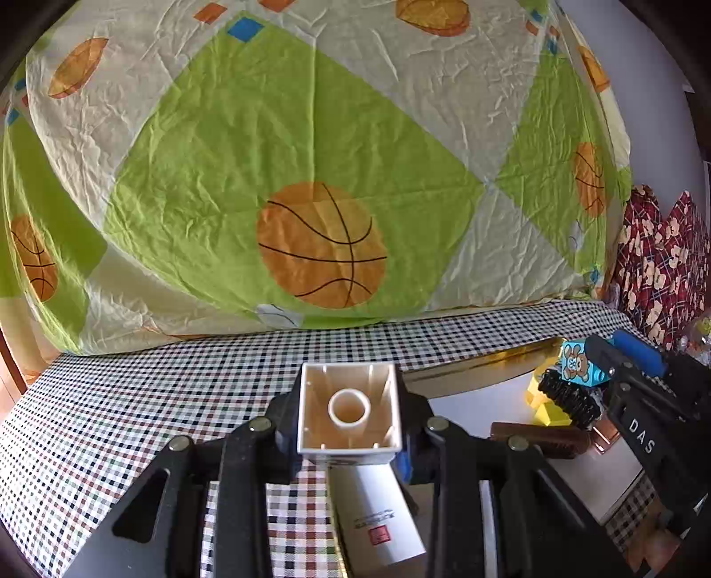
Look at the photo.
Compute the norm of the vector from the surface at <261, 265> to the surface at <334, 146>. Answer in a sentence. -> As the crow flies, the surface at <261, 265> to the surface at <334, 146> is 16.6 centimetres.
Compute the norm of the vector from the surface at <328, 283> to the surface at <415, 509>. Answer in a sentence. -> As the crow flies, the surface at <328, 283> to the surface at <415, 509> is 26.5 centimetres.
Compute the norm of the vector from the surface at <276, 170> to the surface at <519, 157>. Answer in a sentence. -> As the crow flies, the surface at <276, 170> to the surface at <519, 157> is 35.7 centimetres.
depth from camera for the surface at <233, 313>
Answer in a sentence. -> The depth at the surface at <233, 313> is 35.7 centimetres.
